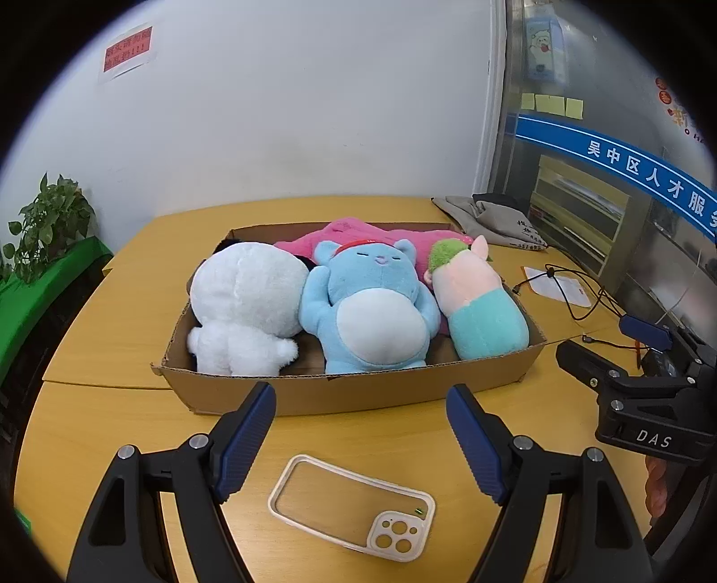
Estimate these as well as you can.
Of the point at (494, 375) and the point at (297, 212), which is a longer way from the camera?
Answer: the point at (297, 212)
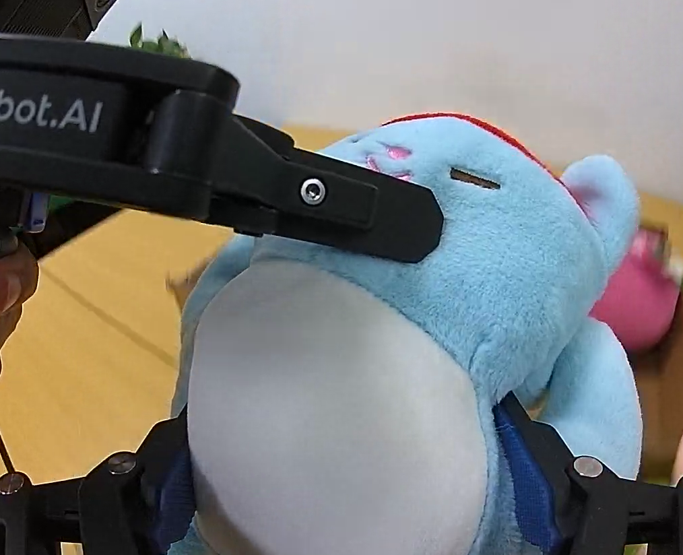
Of the point at (159, 291) and the point at (320, 524), which is a longer way from the camera?
Answer: the point at (159, 291)
